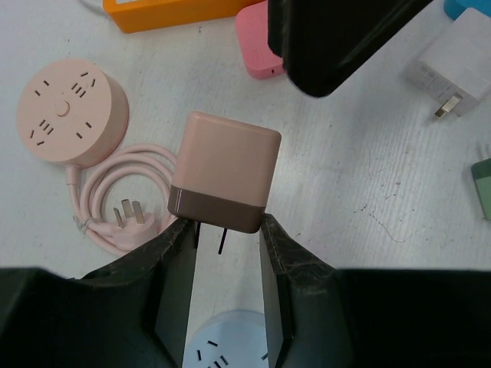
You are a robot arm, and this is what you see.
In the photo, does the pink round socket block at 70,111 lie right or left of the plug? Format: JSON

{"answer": "left"}

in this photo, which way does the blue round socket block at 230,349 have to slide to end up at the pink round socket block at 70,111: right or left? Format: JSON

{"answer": "left"}

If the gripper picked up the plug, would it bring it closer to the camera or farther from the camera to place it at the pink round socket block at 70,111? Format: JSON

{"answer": "farther"}

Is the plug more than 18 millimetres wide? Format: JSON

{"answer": true}

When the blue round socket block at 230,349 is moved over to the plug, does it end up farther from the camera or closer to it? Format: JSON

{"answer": "closer"}

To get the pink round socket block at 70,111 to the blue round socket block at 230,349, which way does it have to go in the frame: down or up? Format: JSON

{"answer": "down"}

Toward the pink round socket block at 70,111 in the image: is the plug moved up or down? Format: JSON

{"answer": "up"}

